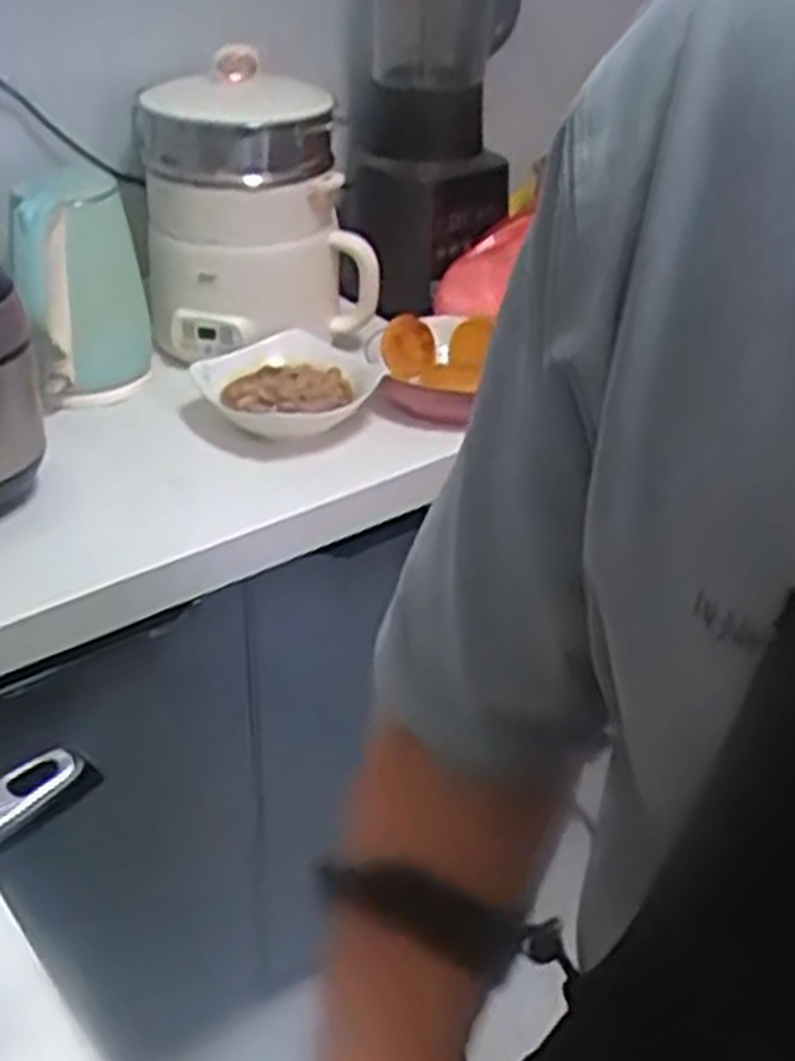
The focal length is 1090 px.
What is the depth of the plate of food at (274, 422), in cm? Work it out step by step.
Opposite edges: (223, 416), (379, 361)
True size ≈ 17.3 cm
Size in the image = √((379 - 223)² + (416 - 361)²) = 165 px
Distance from the camera = focal length · true size / size in the image = 1090 · 17.3 / 165 = 114.3 cm
